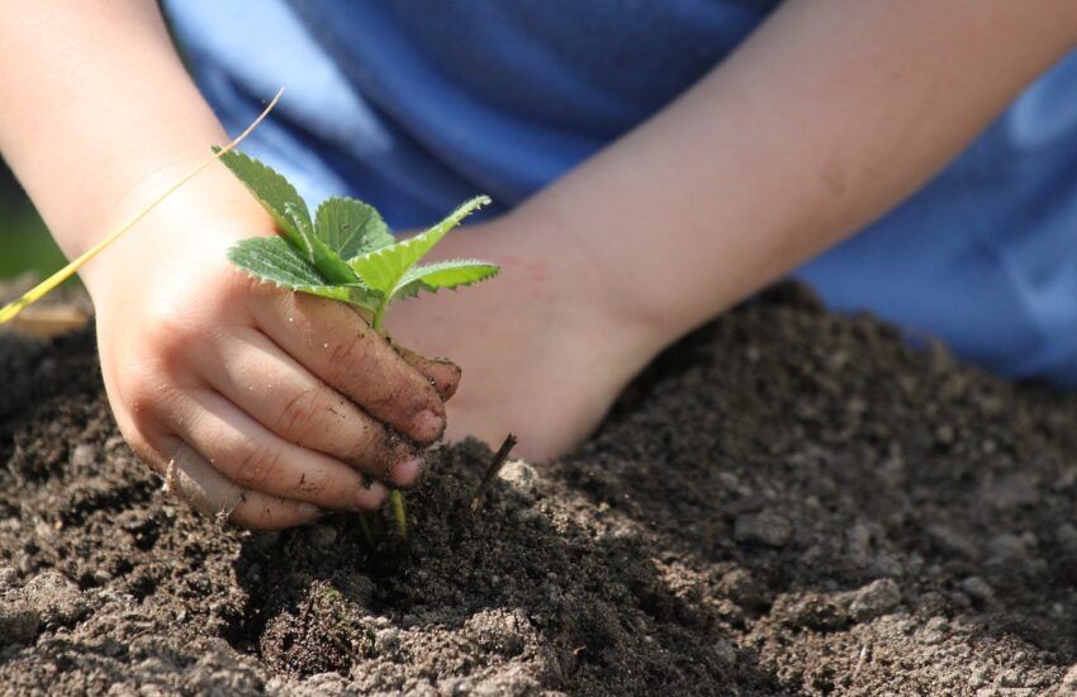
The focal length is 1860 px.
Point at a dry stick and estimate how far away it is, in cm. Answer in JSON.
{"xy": [492, 472], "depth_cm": 50.9}
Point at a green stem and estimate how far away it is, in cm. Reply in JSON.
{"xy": [395, 493], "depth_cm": 49.5}
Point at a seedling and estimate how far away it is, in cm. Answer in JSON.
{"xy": [347, 254], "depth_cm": 48.7}
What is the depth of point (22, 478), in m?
0.570
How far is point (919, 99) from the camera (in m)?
0.633
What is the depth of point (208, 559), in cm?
51.1
